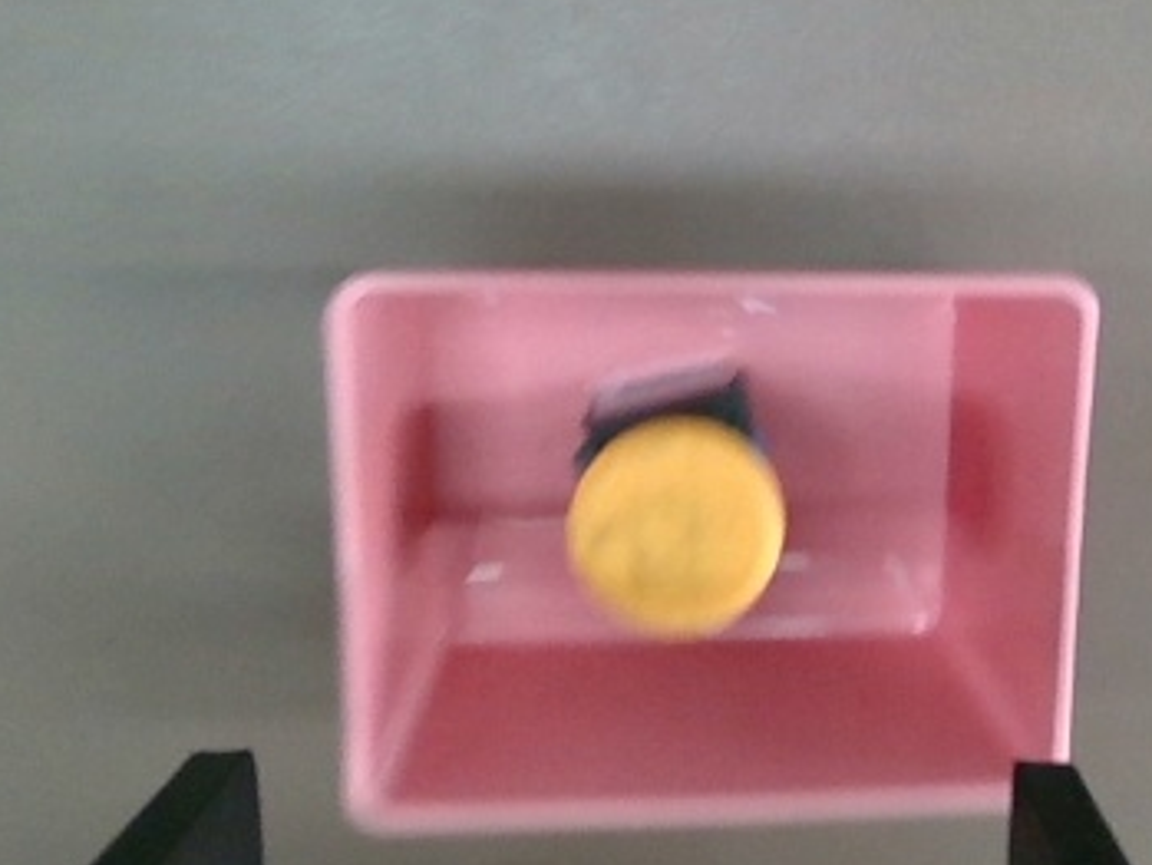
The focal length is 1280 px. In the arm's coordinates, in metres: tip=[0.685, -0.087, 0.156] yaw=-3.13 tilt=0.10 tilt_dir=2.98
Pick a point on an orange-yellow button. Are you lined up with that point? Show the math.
Orange-yellow button: pixel (675, 513)
Where the gripper would land: (630, 603)
Gap right in the picture ≈ 0.009 m
Gap up in the picture ≈ 0.017 m
Picture right, in the arm's axes = (cos(yaw), sin(yaw)) = (cos(-3.13), sin(-3.13)) = (-1.000, -0.012)
Picture up, in the arm's axes = (-sin(yaw), cos(yaw)) = (0.012, -1.000)
Move = gap right * picture right + gap up * picture up = 0.009 * (-1.000, -0.012) + 0.017 * (0.012, -1.000) = (-0.009, -0.017) m
Target = tip + move = (0.685, -0.087) + (-0.009, -0.017) = (0.676, -0.104) m
Distance to move = sqrt((-0.009)^2 + (-0.017)^2) = 0.019 m
Lined up (within 0.02 m)? 0.019 < 0.02, so yes
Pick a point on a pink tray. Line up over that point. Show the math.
Pink tray: pixel (902, 661)
Where the gripper would land: (630, 603)
Gap right in the picture ≈ 0.068 m
Gap up in the picture ≈ -0.041 m
Picture right, in the arm's axes = (cos(yaw), sin(yaw)) = (cos(-3.13), sin(-3.13)) = (-1.000, -0.012)
Picture up, in the arm's axes = (-sin(yaw), cos(yaw)) = (0.012, -1.000)
Move = gap right * picture right + gap up * picture up = 0.068 * (-1.000, -0.012) + (-0.041) * (0.012, -1.000) = (-0.068, 0.040) m
Target = tip + move = (0.685, -0.087) + (-0.068, 0.040) = (0.617, -0.047) m
Distance to move = sqrt((-0.068)^2 + 0.040^2) = 0.079 m
Lined up before moving (within 0.02 m)? 0.079 >= 0.02, so no
